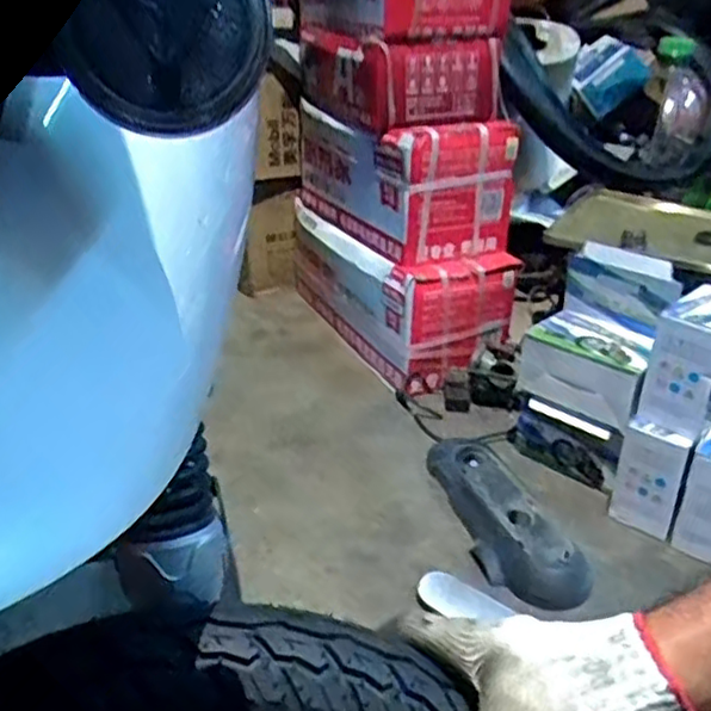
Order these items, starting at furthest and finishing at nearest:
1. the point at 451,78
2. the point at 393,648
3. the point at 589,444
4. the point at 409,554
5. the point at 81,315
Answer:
the point at 451,78 → the point at 589,444 → the point at 409,554 → the point at 393,648 → the point at 81,315

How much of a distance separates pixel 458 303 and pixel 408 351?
0.365 feet

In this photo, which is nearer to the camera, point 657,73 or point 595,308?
point 595,308

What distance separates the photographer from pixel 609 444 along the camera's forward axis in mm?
990

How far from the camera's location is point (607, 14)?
5.749 ft

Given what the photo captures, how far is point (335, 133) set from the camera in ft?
4.38

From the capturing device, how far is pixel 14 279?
0.18 meters

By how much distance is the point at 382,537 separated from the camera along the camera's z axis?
95.2 centimetres

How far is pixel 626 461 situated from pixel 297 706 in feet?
2.38

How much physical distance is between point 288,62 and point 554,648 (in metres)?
1.31

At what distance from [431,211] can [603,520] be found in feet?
1.75

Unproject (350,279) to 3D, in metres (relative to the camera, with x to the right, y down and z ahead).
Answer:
(-0.010, -0.137, 1.363)

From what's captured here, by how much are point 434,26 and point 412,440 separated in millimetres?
619

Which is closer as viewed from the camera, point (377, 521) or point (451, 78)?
point (377, 521)

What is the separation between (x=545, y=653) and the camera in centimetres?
32.5

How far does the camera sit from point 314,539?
94.0 centimetres

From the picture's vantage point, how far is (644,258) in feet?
3.16

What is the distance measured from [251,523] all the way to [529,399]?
16.39 inches

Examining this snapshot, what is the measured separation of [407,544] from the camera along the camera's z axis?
94.3 cm

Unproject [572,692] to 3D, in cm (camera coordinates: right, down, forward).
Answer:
(8.8, 13.7, 30.7)

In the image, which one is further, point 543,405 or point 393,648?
point 543,405

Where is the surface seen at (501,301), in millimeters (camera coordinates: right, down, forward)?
(246, -91, 1268)

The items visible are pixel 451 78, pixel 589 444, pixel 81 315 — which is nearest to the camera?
pixel 81 315
